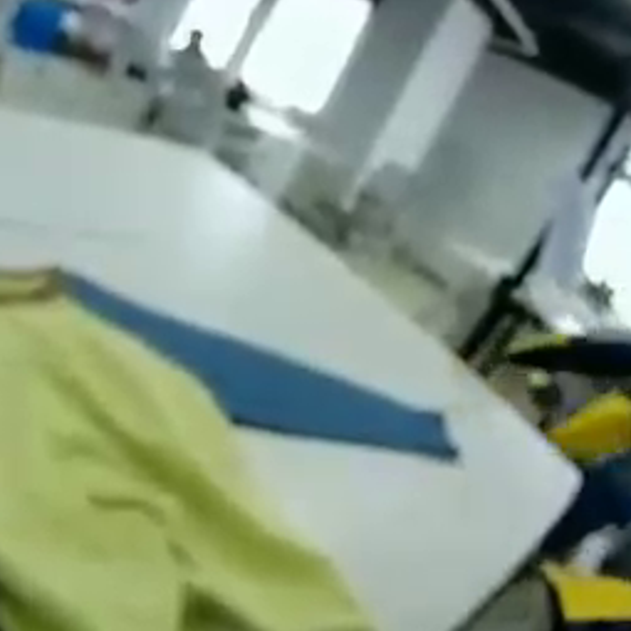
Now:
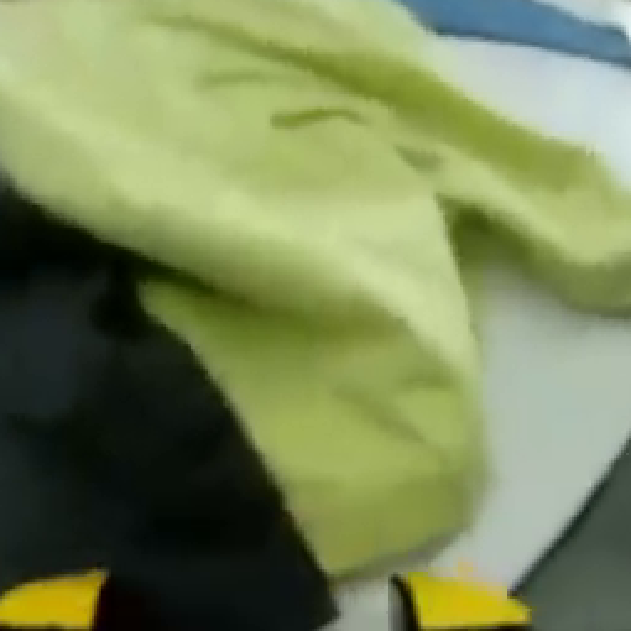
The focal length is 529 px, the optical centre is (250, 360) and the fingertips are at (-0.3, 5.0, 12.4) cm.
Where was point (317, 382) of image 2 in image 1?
out of view
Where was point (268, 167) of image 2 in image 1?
[76, 535]
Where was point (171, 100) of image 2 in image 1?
[30, 453]
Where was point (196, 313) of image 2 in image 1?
[14, 619]
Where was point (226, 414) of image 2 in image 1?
out of view
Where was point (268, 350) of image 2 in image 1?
out of view
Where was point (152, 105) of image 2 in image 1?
[16, 452]
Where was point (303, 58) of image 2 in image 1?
[130, 445]
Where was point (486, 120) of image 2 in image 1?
[246, 526]
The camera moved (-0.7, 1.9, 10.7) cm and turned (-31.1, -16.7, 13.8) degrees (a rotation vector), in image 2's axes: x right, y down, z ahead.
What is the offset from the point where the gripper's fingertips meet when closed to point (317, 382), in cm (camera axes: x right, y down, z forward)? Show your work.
Match in image 1: out of view, so can't triangulate
Depth by eye ~ 13.2 cm
Right of the camera = (x - centre x) * depth / focal length = (317 - 250) * 13.2 / 529 = 1.7 cm
Down from the camera = (y - centre y) * depth / focal length = (382 - 360) * 13.2 / 529 = 0.5 cm
Offset = (right, down, depth) - fingertips = (1.7, 0.5, 13.2) - (-0.3, 5.0, 12.4) = (2.0, -4.5, 0.8) cm
Between the fingers? no
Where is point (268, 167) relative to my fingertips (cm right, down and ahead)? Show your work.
Match in image 1: (76, 535)
Lens distortion: too large to triangulate
Depth by eye ~ 16.4 cm
Right of the camera ~ 0.6 cm
Down from the camera ~ -6.3 cm
Offset = (right, down, depth) - fingertips = (0.6, -6.3, 16.4) - (-0.3, 5.0, 12.4) = (0.9, -11.3, 4.0) cm
Between the fingers? no
